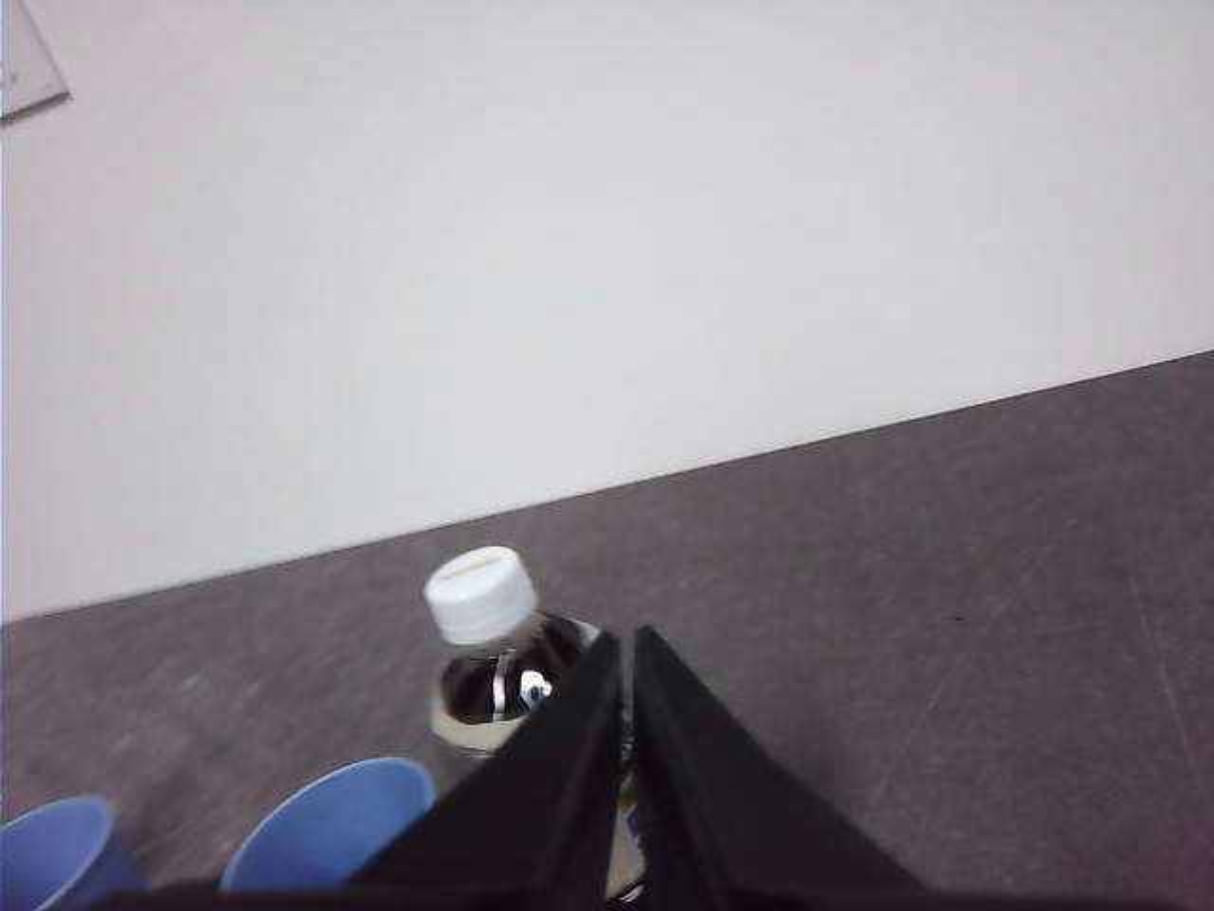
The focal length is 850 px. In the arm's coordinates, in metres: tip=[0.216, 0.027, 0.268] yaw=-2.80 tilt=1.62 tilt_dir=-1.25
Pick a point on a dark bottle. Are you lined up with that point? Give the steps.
Dark bottle: pixel (497, 665)
Spot straight below the gripper: below the image
Gap right in the image ≈ -0.060 m
Gap up in the image ≈ 0.119 m
Image right, in the arm's axes = (cos(yaw), sin(yaw)) = (cos(-2.80), sin(-2.80)) = (-0.942, -0.335)
Image up, in the arm's axes = (-sin(yaw), cos(yaw)) = (0.335, -0.942)
Move = gap right * image right + gap up * image up = -0.060 * (-0.942, -0.335) + 0.119 * (0.335, -0.942) = (0.096, -0.092) m
Goal = tip + move = (0.216, 0.027) + (0.096, -0.092) = (0.312, -0.065) m
Distance to move = sqrt(0.096^2 + (-0.092)^2) = 0.133 m
Lined up (within 0.02 m)? 0.133 >= 0.02, so no
